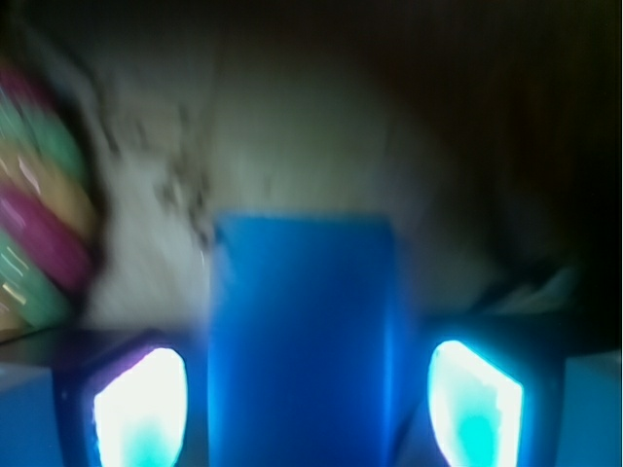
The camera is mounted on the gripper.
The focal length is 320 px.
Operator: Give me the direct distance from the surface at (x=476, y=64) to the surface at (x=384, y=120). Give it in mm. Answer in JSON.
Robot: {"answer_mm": 27}
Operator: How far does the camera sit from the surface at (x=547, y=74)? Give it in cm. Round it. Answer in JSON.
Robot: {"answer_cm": 8}
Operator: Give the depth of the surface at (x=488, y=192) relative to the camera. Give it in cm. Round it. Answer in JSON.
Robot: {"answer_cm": 8}
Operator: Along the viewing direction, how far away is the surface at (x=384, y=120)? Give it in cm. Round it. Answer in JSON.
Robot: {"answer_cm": 8}
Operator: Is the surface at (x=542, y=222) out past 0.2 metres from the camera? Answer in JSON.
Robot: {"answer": false}
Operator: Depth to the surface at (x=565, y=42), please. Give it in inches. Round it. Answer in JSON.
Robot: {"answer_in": 3}
